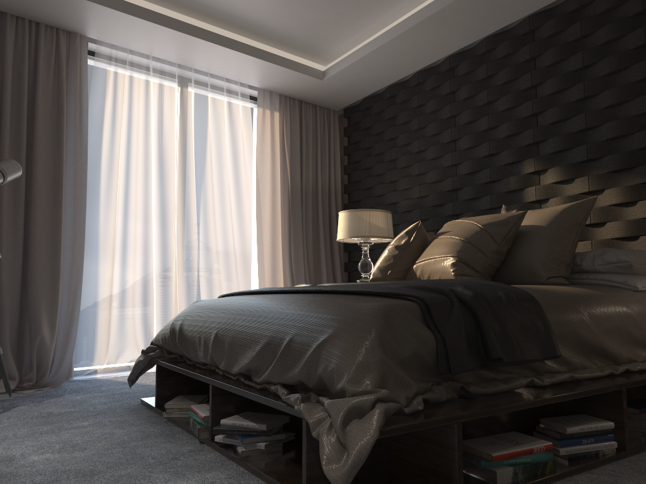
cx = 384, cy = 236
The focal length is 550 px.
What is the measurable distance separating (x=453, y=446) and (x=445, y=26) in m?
3.26

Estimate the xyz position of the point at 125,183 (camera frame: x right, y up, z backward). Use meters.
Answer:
(-1.99, 0.41, -4.28)

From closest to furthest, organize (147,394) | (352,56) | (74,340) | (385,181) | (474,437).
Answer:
(474,437), (147,394), (74,340), (352,56), (385,181)

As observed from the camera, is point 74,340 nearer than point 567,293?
No

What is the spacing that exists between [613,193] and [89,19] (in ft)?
12.0

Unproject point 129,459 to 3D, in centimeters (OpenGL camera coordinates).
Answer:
(-93, -81, -202)

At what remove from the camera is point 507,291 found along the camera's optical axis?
82.1 inches

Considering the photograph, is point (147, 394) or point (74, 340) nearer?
point (147, 394)

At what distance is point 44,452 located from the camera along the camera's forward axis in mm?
2114

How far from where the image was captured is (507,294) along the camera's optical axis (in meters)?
2.02

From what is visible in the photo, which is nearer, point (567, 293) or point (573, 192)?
point (567, 293)

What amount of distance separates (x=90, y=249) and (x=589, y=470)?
3.64m

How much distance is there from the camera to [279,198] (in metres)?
5.18

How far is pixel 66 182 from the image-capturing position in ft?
12.9

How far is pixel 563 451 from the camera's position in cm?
186

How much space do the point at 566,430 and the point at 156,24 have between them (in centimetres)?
372

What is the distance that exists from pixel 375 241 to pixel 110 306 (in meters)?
2.10

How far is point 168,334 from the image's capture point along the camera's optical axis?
2826 mm

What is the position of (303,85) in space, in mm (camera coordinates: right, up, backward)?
(-744, 1394, -5114)

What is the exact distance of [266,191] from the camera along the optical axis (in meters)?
5.14

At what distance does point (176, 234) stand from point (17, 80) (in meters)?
1.53

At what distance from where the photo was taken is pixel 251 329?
206 centimetres

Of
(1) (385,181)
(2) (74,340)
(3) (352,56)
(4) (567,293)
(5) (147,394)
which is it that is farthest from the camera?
(1) (385,181)
